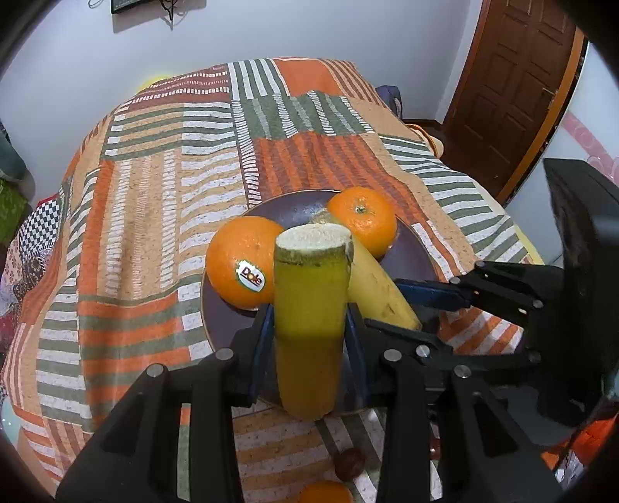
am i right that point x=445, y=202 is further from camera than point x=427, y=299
yes

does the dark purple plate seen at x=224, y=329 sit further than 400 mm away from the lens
no

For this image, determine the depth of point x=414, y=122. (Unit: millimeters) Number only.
1677

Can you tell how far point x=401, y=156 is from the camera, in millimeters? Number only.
329

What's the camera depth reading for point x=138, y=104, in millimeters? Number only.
249

